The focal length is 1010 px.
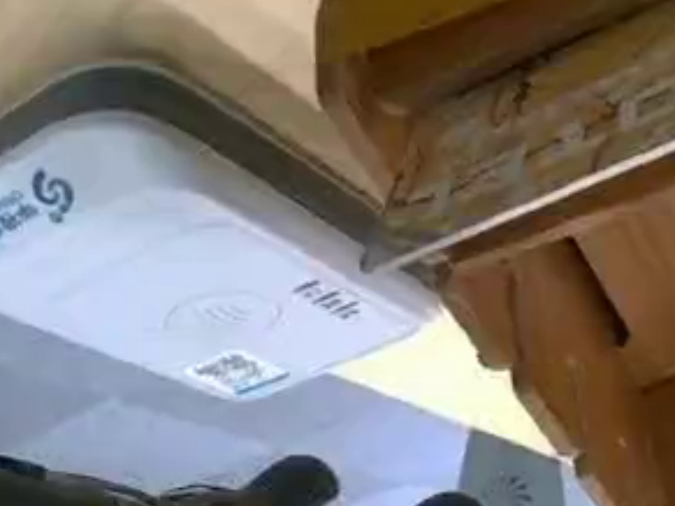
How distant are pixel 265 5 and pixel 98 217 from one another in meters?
0.062

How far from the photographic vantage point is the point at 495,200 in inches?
4.15

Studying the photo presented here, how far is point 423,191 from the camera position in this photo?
0.120m

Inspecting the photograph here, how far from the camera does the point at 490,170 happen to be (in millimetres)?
113

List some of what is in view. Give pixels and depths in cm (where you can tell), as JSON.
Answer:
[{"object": "sensor", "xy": [161, 251], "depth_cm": 25.0}, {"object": "patterned card", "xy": [618, 87]}]

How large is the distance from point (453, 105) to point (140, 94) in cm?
10.6

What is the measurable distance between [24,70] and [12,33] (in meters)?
0.012

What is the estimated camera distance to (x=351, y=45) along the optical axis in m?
0.144

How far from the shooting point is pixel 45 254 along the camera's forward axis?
0.820 feet

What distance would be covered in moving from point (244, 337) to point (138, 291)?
3.8 centimetres

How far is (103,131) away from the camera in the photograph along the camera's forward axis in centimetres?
22.1

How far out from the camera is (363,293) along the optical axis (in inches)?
10.74

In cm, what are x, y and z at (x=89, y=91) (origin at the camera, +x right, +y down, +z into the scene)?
(-5.3, -3.5, 22.4)

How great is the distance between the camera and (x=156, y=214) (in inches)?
9.32

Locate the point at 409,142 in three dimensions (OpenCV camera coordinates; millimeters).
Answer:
(10, -15, 139)
